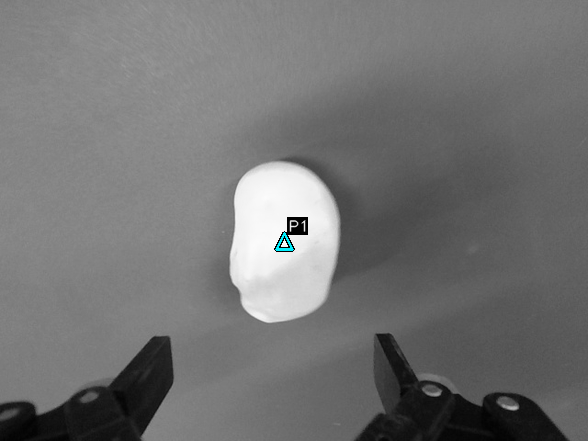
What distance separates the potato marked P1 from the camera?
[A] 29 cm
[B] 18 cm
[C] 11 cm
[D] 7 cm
B
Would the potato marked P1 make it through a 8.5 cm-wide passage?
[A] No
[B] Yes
B
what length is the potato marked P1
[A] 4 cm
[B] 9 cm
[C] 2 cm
B
